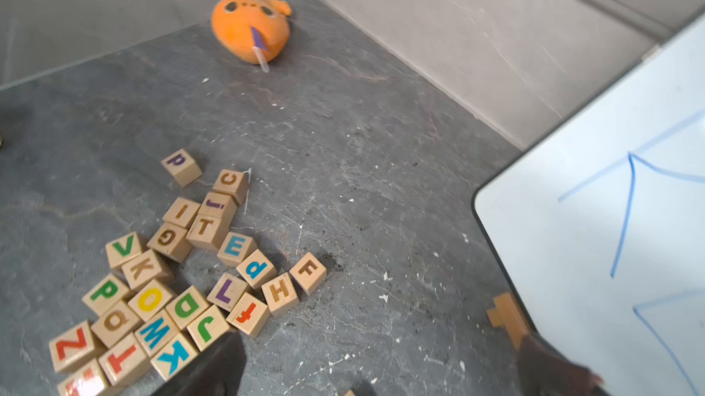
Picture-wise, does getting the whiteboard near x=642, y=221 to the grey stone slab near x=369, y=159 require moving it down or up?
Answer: up
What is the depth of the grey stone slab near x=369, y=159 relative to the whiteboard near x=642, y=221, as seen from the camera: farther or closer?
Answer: farther
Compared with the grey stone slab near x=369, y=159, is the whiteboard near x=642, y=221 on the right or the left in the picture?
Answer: right
